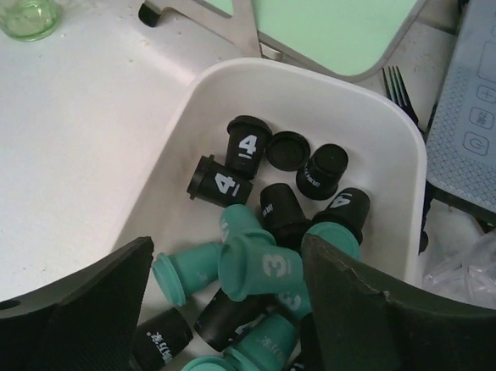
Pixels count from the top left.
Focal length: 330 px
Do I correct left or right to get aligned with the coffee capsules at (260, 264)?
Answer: right
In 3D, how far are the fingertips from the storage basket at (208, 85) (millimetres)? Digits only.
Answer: 131
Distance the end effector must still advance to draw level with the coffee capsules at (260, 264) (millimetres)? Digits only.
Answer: 8
